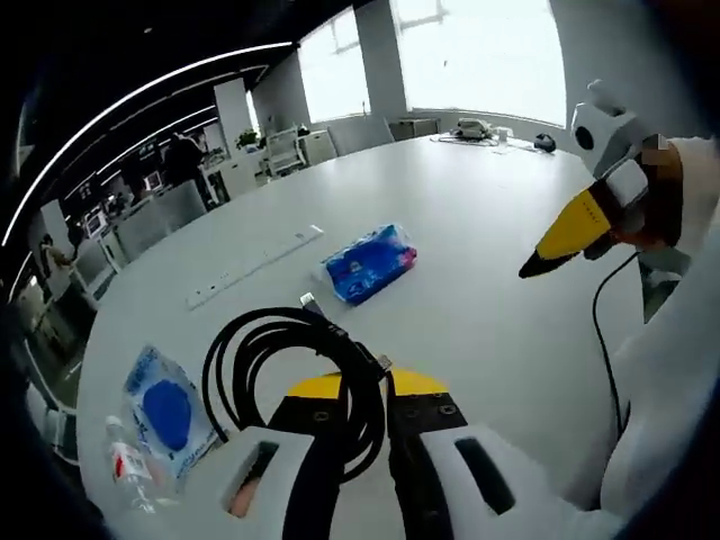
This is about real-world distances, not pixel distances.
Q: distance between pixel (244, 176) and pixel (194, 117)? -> 3.70 m
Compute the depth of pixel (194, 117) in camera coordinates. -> 3.67 m
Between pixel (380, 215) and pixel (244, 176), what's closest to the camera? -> pixel (380, 215)
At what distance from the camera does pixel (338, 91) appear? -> 2.87 m
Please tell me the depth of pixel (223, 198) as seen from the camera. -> 2.54 m
